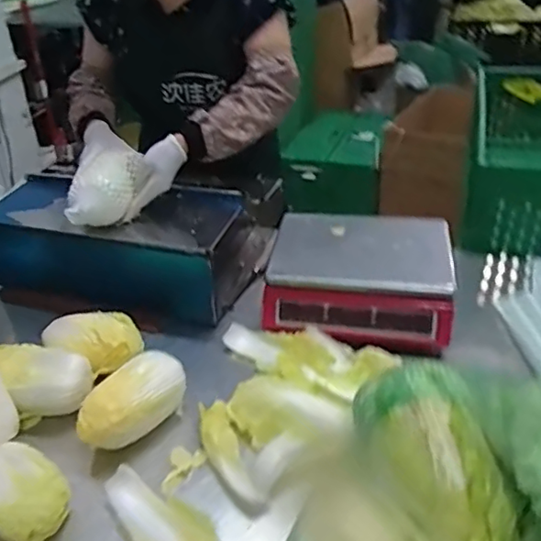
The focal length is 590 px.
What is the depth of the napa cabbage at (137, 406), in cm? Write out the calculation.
Edge pixels: (79, 439), (181, 363)
Physical size ≈ 18.1 cm
Size in pixels = sqrt((181 - 79)^2 + (439 - 363)^2) = 127 px
Distance from the camera = focal length * physical size / size in pixels = 590 * 18.1 / 127 = 84.1 cm
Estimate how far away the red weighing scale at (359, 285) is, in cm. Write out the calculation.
Edge pixels: (263, 286), (456, 286)
Physical size ≈ 32.9 cm
Size in pixels = 456 - 263 = 193 px
Distance from the camera = focal length * physical size / size in pixels = 590 * 32.9 / 193 = 100.6 cm
